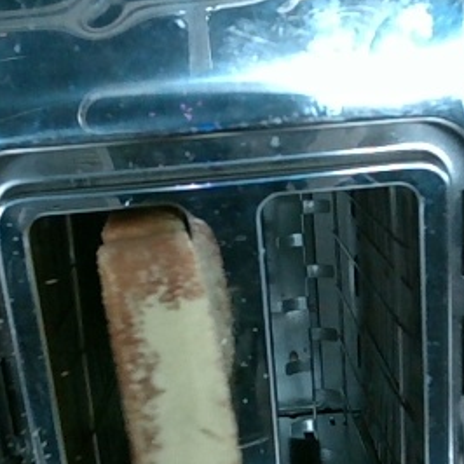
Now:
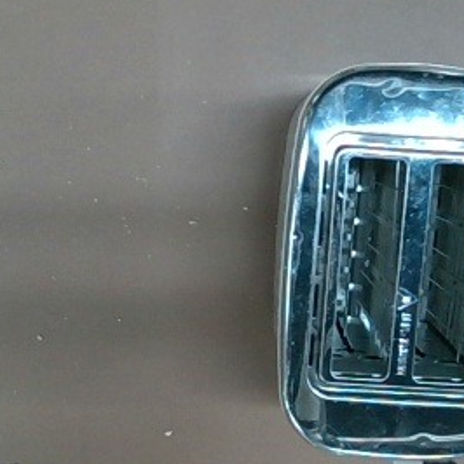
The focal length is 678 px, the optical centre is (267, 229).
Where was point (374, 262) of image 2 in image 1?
hidden
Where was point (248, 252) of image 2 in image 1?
hidden
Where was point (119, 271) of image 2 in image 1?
out of view
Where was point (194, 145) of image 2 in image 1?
out of view
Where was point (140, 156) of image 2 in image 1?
out of view
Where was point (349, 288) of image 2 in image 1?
hidden
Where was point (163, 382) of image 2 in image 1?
out of view
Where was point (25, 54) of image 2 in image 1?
out of view
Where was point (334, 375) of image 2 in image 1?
out of view
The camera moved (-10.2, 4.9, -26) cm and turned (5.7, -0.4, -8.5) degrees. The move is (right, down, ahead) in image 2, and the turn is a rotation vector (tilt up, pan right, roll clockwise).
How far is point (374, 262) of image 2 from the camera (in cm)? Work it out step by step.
Same point in image 1: hidden, so can't triangulate
Depth by eye: about 48.9 cm
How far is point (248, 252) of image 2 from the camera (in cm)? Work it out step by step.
Same point in image 1: hidden, so can't triangulate
Depth by eye: about 60.1 cm
